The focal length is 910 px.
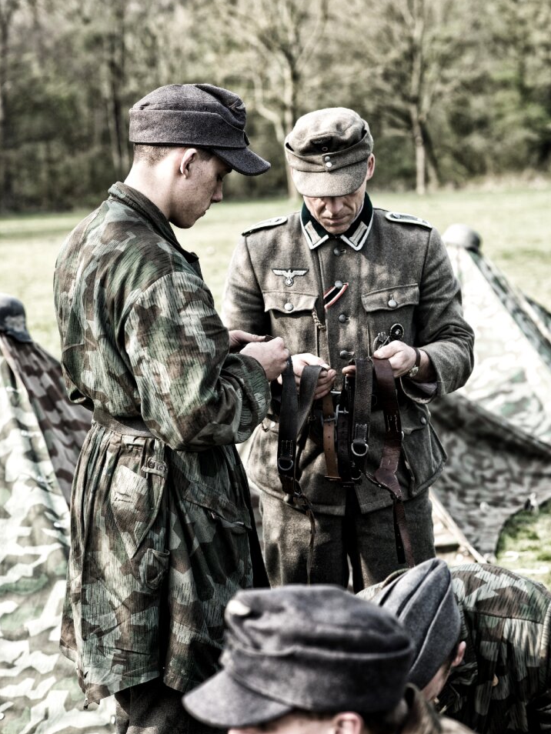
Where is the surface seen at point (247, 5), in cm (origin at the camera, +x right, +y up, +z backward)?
(-99, 1274, -3214)

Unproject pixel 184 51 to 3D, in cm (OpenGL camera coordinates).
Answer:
(-360, 1247, -3608)

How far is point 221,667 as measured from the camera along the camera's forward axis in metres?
2.42

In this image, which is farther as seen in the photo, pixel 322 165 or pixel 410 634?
pixel 322 165

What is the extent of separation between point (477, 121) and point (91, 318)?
3914 cm

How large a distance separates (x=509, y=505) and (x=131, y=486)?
366cm

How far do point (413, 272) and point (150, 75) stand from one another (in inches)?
1385

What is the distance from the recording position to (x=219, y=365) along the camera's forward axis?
86.0 inches

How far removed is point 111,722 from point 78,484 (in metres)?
1.29

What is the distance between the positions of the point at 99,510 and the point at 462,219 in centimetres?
1894

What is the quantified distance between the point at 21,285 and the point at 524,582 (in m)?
12.4

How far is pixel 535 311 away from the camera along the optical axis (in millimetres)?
6490

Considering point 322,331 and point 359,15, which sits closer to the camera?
point 322,331

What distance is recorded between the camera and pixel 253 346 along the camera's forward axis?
99.8 inches

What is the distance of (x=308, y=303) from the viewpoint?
2994 mm

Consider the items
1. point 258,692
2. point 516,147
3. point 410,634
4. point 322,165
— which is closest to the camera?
point 258,692

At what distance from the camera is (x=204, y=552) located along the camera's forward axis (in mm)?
2365

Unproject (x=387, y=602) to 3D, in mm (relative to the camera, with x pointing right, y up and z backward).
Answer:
(264, -554, -2155)

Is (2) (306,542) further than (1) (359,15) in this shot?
No

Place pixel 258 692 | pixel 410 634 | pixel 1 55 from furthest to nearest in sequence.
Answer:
1. pixel 1 55
2. pixel 410 634
3. pixel 258 692

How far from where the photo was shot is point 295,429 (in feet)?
9.12

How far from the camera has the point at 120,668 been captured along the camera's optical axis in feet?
7.68

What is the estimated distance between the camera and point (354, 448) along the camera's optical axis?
9.22 feet
